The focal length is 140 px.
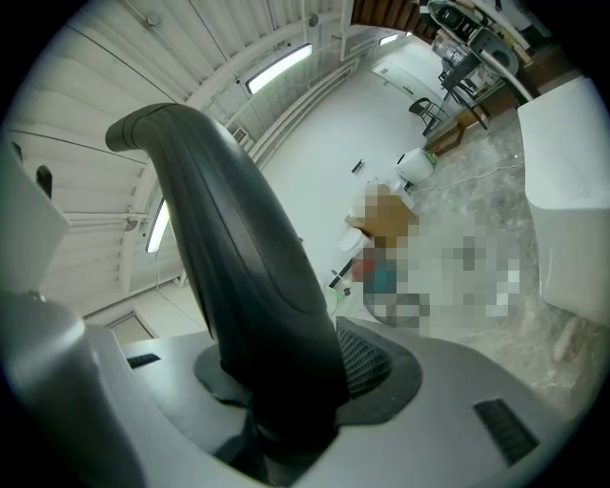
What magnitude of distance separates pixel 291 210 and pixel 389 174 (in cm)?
198.5

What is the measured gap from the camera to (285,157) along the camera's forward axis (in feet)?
7.929

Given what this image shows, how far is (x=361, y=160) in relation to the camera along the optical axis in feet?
7.690

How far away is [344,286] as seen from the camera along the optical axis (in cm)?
217.0

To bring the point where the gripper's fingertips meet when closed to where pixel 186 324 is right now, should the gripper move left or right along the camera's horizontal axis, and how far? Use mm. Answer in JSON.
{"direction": "left", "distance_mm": 2083}

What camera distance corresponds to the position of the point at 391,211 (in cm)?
162.3

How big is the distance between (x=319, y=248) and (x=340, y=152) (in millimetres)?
1820

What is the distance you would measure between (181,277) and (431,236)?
403.3cm

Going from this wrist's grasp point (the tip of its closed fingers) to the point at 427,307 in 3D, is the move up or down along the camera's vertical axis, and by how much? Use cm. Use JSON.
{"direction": "down", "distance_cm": 39.3}

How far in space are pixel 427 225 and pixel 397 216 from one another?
0.381 metres

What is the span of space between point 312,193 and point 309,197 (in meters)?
0.086

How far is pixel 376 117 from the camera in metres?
2.209

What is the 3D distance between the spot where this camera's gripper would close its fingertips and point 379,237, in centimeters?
186.4

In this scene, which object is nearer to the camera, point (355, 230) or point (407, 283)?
point (407, 283)

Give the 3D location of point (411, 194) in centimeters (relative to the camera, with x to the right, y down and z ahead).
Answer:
(181.5, -88.2, 211.6)

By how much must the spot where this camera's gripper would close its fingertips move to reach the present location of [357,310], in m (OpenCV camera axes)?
(0.602, 0.706, 1.448)

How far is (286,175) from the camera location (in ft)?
8.068

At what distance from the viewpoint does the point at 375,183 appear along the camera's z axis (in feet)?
7.131

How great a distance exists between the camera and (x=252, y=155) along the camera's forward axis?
2.000 m

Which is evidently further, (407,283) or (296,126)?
(296,126)

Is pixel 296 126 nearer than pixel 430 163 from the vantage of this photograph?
No

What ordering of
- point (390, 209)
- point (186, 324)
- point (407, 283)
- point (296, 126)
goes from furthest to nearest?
point (296, 126)
point (186, 324)
point (390, 209)
point (407, 283)

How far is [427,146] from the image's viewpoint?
200.6 cm

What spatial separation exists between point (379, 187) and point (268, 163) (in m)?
2.003

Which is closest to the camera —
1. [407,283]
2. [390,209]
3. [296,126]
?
[407,283]

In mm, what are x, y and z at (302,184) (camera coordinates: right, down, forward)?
(-79, -1096, 2467)

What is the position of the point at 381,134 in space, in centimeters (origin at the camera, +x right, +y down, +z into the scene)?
(148.2, -219.9, 225.6)
